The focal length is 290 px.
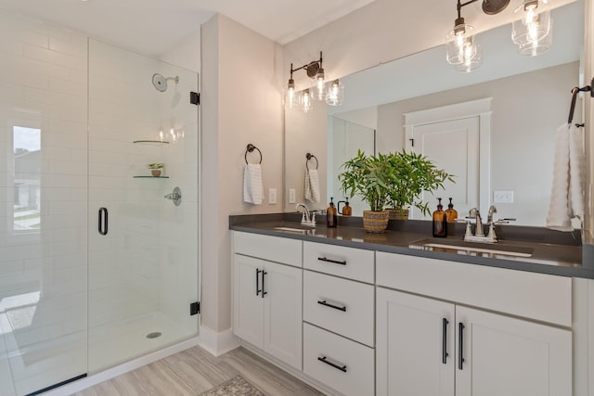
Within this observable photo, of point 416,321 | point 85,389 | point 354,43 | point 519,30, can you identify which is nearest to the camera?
point 416,321

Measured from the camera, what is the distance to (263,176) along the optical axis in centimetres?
242

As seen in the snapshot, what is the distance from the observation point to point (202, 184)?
7.38ft

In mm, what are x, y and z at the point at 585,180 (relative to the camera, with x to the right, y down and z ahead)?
(1129, -69, 1148)

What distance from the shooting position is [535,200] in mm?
1433

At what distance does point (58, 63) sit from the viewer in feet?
6.89

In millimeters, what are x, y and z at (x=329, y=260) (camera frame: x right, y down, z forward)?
(173, 326, 1535)

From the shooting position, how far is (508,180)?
149cm

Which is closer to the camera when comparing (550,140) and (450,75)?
(550,140)

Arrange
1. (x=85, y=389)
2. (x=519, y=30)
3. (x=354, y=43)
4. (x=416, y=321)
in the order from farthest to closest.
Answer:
(x=354, y=43), (x=85, y=389), (x=519, y=30), (x=416, y=321)

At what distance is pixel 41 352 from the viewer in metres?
1.86

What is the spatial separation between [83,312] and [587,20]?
128 inches

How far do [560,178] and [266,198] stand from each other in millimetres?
1832

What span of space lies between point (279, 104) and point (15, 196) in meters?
1.94

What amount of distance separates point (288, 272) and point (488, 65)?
159cm

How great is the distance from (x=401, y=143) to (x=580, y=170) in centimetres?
92

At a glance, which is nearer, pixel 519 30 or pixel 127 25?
pixel 519 30

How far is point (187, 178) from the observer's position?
2.35 metres

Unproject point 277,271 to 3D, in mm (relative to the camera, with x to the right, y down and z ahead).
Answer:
(-118, 454, 1816)

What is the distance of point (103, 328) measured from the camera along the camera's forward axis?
2074 millimetres

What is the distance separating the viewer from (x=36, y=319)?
6.37ft

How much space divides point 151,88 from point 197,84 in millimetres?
385

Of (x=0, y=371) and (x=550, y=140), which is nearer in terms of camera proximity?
(x=550, y=140)
